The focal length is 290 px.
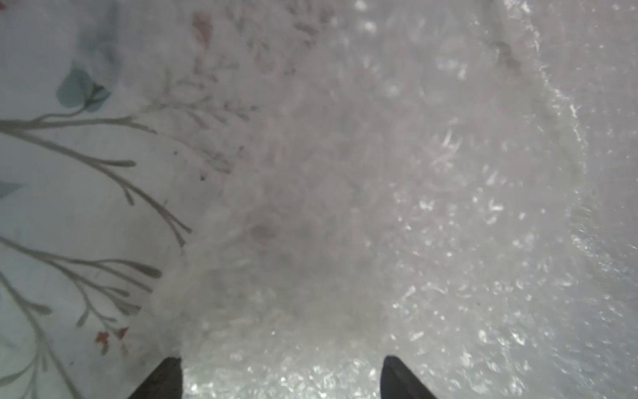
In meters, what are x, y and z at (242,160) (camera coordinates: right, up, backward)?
(-0.026, 0.012, -0.096)

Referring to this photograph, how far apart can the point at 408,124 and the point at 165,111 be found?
0.091 metres

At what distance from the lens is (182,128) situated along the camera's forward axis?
87mm

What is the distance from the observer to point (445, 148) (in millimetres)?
133

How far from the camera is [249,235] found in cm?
9.9

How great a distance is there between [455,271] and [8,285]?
0.168 m

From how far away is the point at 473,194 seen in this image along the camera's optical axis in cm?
14.3

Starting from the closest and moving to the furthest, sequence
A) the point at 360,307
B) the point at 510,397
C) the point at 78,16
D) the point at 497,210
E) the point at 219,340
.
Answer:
the point at 78,16, the point at 219,340, the point at 360,307, the point at 497,210, the point at 510,397

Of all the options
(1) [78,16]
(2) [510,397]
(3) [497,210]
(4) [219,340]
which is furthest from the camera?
(2) [510,397]

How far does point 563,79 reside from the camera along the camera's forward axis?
0.164 meters

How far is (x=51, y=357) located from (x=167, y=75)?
0.282 feet

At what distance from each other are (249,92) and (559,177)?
173 millimetres

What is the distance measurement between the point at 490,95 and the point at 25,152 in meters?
0.175

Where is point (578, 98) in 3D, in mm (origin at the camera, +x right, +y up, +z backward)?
(139, 50, -172)

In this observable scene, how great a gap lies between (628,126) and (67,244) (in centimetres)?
29.3

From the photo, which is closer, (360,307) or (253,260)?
(253,260)

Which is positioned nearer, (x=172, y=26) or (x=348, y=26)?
(x=172, y=26)

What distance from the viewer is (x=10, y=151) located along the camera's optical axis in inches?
2.73

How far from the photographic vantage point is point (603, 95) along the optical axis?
7.17 inches

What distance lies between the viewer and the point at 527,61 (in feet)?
0.493

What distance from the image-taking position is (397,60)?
117 millimetres

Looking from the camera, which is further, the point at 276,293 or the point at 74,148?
the point at 276,293

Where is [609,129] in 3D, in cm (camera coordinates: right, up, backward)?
(16.9, 3.8, -18.9)
